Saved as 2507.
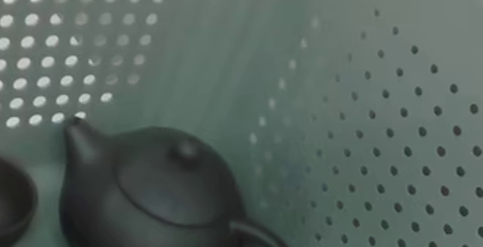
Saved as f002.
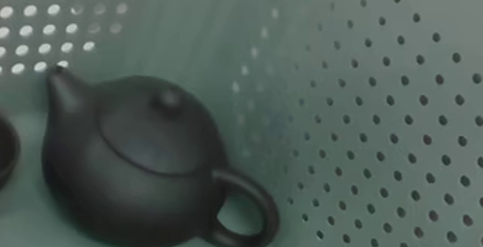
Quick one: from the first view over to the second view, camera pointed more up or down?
down
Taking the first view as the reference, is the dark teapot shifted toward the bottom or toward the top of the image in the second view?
toward the top
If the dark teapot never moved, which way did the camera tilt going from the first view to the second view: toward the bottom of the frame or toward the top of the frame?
toward the bottom of the frame
